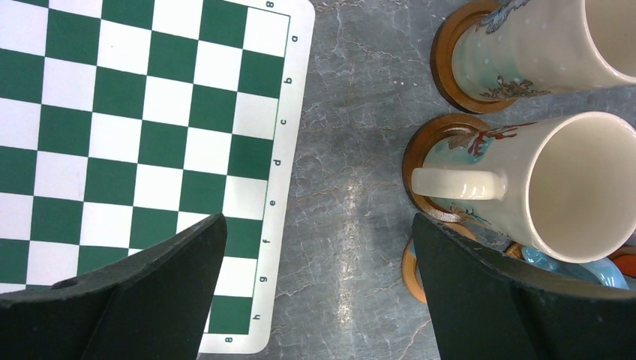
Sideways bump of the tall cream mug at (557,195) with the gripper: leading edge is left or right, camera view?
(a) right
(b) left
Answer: a
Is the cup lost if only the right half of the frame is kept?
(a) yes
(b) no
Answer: b
